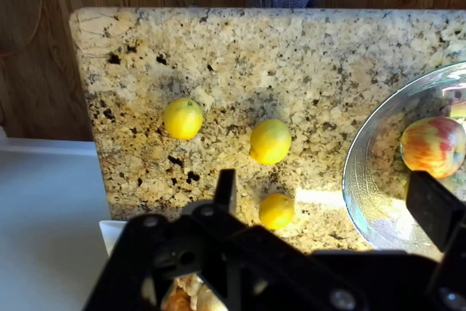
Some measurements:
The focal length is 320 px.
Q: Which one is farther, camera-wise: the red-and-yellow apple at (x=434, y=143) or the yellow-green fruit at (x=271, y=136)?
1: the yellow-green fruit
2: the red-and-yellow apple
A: 1
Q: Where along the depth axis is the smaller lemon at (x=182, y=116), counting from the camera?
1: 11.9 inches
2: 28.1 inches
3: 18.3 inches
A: 3
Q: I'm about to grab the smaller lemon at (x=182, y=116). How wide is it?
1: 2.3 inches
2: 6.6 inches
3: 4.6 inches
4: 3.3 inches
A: 1
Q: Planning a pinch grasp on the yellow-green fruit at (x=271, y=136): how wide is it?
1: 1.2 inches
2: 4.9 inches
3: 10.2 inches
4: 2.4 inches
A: 4
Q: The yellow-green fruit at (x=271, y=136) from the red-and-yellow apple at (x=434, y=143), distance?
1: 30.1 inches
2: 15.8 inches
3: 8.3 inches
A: 3
